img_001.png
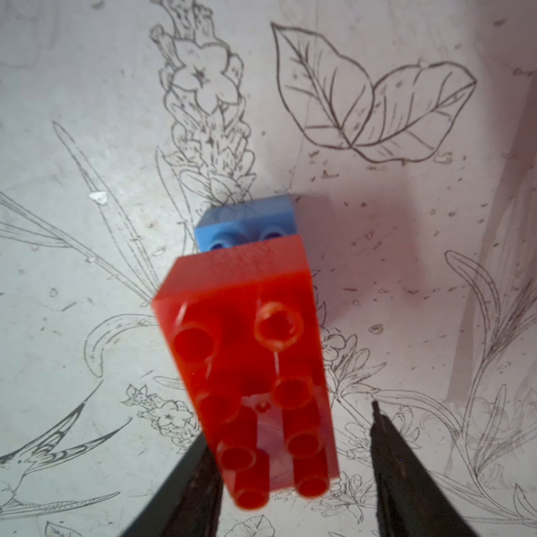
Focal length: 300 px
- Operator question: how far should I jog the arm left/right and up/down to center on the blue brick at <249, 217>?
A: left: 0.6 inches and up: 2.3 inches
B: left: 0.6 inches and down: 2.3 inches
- A
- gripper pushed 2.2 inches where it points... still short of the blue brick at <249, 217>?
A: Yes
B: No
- B
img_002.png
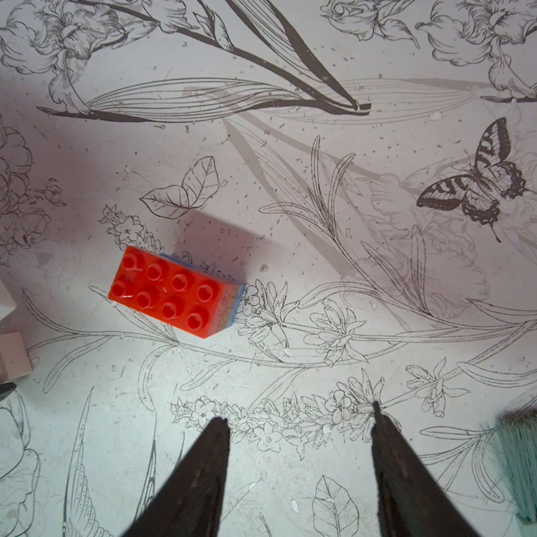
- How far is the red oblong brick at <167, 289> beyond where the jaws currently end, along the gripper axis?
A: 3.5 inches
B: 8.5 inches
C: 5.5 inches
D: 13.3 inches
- A
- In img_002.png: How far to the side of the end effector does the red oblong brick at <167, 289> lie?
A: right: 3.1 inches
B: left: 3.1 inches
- B
